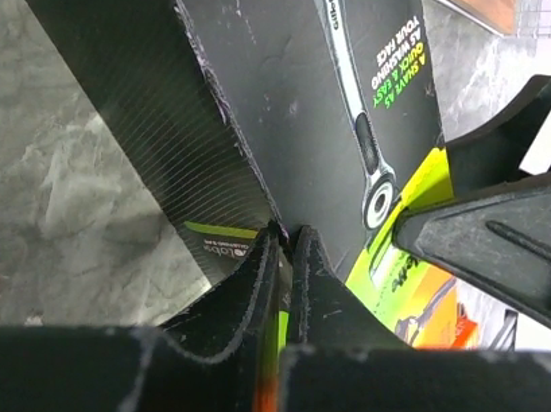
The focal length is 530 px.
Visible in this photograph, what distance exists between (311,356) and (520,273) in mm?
190

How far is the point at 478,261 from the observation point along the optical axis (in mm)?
197

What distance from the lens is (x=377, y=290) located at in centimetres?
19.3

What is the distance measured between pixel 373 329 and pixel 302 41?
0.246ft

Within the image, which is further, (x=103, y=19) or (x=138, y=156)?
(x=138, y=156)

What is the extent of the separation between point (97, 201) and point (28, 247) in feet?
0.07

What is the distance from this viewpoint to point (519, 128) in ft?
0.86

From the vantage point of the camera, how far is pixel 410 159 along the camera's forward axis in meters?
0.19

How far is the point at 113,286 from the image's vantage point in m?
0.16

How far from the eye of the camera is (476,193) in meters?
0.20

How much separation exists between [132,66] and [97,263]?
63 mm

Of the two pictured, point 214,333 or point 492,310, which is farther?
point 492,310

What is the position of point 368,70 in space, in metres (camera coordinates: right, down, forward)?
(0.027, -0.039, 0.150)

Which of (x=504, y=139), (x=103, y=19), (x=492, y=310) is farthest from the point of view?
(x=492, y=310)

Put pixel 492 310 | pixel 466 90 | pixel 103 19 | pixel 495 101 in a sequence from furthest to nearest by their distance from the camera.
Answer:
pixel 492 310
pixel 495 101
pixel 466 90
pixel 103 19

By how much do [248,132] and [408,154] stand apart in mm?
83

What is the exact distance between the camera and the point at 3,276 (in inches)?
5.36

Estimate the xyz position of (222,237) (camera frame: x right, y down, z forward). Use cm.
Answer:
(-1.6, 0.9, 16.2)

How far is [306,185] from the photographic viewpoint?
0.465ft

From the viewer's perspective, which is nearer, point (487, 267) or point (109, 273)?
point (109, 273)

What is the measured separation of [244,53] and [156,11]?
20 millimetres

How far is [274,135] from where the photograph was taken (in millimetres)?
126

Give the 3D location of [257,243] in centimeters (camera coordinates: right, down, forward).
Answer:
(-0.4, 0.9, 12.8)
